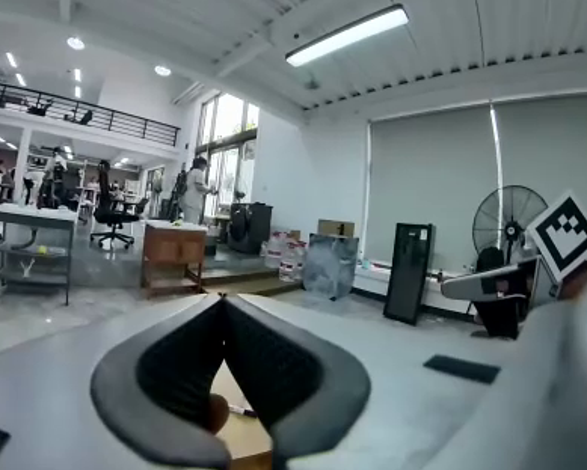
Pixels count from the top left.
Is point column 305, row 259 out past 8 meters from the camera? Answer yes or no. no
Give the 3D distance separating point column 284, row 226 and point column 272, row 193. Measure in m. 0.74
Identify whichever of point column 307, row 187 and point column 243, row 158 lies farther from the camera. point column 243, row 158
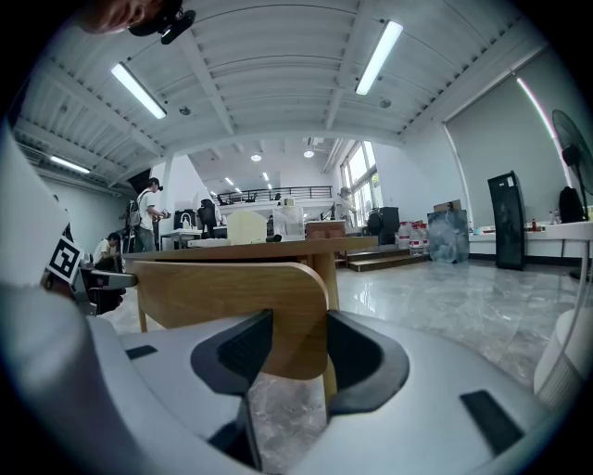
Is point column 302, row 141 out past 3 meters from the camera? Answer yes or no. yes
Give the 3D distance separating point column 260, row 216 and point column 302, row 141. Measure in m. 8.14
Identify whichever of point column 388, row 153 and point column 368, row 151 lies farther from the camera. point column 368, row 151
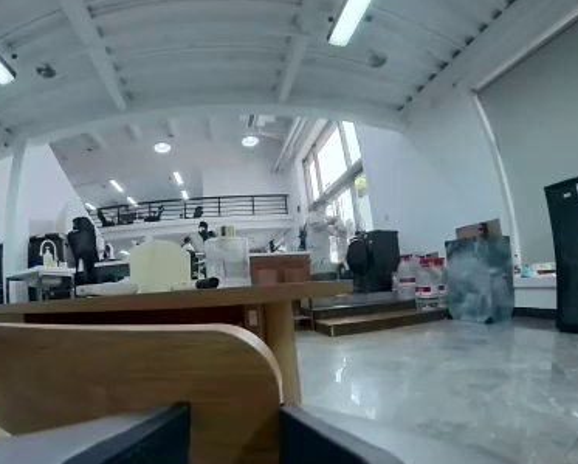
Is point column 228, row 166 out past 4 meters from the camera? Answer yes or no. yes
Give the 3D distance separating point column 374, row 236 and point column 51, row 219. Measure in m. 5.54
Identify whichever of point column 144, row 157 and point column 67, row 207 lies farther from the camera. point column 144, row 157
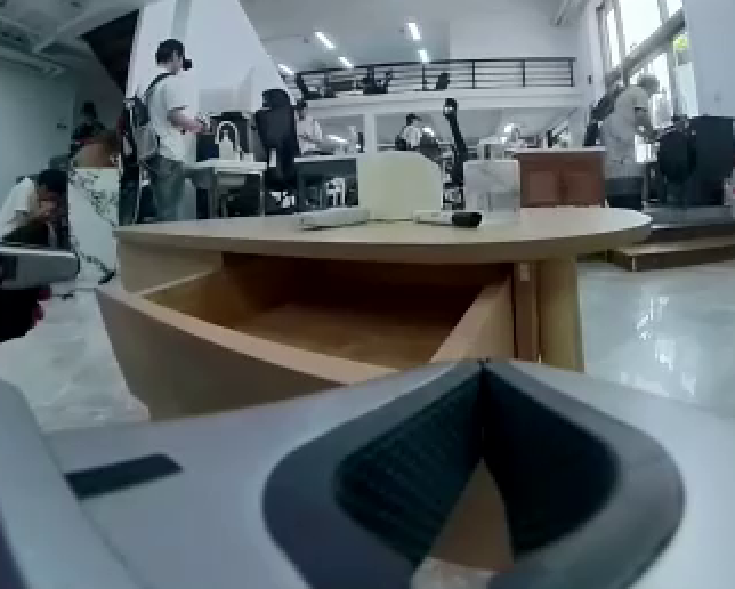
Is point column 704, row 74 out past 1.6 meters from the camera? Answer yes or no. yes
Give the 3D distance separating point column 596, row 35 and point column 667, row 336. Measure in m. 6.27
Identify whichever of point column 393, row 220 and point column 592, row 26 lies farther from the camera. point column 592, row 26
